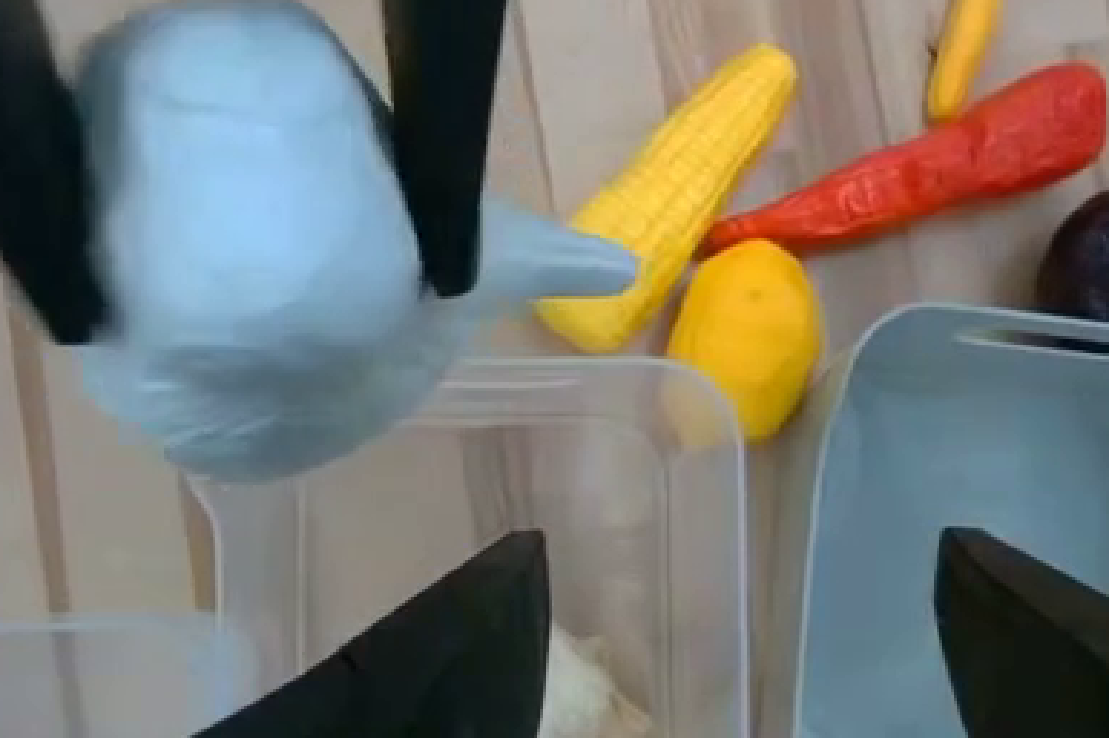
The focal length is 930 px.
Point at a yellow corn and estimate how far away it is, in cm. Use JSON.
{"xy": [667, 188], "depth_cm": 28.9}
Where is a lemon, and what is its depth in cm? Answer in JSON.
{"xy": [745, 340], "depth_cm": 28.0}
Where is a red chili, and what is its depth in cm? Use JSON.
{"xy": [912, 165], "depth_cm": 30.8}
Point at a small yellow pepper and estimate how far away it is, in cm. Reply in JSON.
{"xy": [963, 30], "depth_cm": 33.1}
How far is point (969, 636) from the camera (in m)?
0.096
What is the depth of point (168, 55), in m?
0.093
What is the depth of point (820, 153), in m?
0.331
